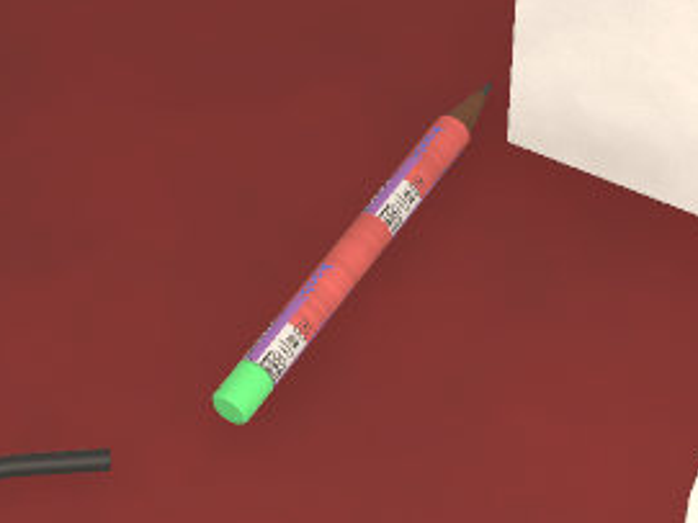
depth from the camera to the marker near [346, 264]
567 mm
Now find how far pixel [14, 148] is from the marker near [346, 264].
110 mm
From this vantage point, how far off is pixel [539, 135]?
598 mm
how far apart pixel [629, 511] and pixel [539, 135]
120 mm
